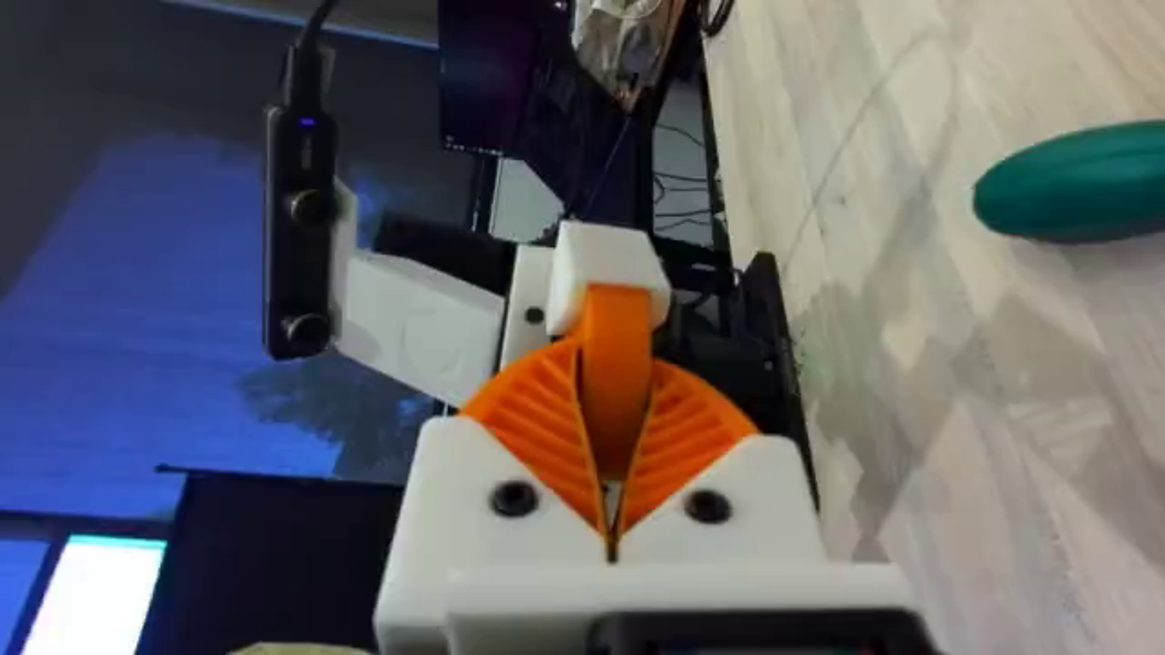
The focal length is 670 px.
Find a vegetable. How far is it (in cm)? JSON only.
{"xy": [1074, 179], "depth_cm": 20.7}
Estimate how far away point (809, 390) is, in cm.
41.5
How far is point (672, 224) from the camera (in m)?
2.320
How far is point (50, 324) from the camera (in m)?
2.230
